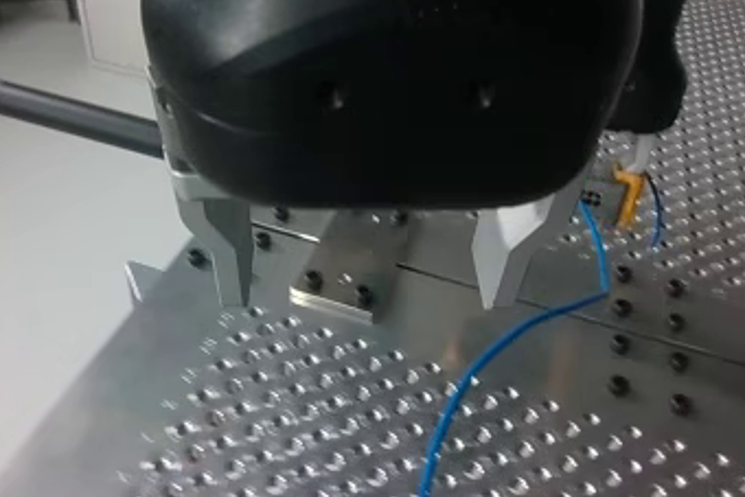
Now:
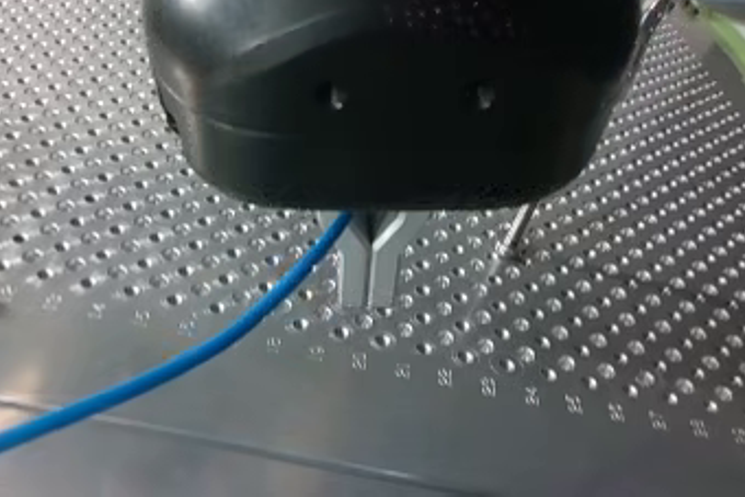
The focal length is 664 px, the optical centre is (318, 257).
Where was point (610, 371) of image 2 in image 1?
out of view
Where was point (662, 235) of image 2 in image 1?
out of view
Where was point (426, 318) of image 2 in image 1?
out of view
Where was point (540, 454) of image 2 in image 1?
out of view
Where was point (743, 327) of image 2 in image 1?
out of view
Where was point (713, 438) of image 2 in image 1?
out of view
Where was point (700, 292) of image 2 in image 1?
out of view
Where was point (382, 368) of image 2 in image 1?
out of view
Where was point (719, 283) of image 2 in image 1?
out of view
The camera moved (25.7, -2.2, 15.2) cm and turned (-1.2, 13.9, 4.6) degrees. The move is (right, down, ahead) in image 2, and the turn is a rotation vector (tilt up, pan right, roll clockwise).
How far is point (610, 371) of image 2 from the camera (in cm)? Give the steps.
Same point in image 1: out of view, so can't triangulate
Depth ≈ 32.4 cm
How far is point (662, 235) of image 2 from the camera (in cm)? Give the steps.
Same point in image 1: out of view, so can't triangulate
Depth ≈ 41.9 cm
